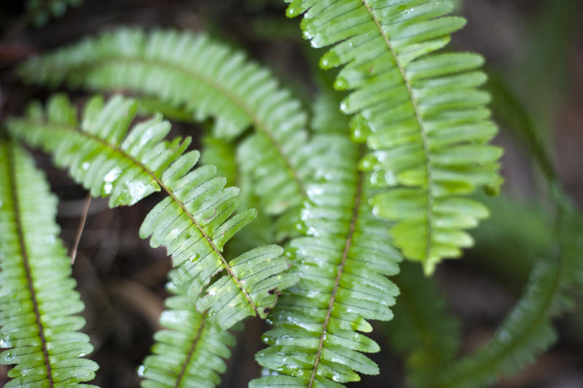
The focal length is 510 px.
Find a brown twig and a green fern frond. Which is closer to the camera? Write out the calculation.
Brown twig: at (80, 229), depth ≈ 33.3 cm
Green fern frond: at (172, 216), depth ≈ 28.7 cm
Comparison: 28.7 < 33.3
Closer to the camera: green fern frond
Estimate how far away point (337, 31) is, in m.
0.294
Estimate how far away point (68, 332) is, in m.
0.298
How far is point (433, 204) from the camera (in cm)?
29.7
